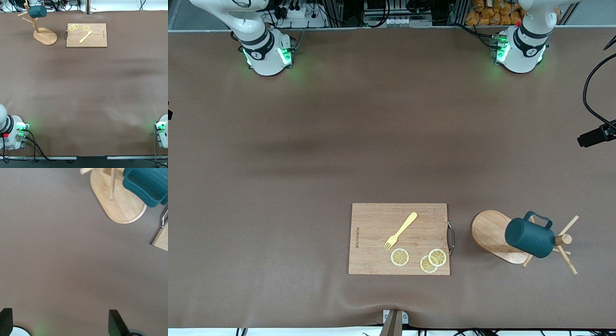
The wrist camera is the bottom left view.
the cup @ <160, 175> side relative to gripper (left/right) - right
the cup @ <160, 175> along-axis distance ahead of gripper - 11.1 cm
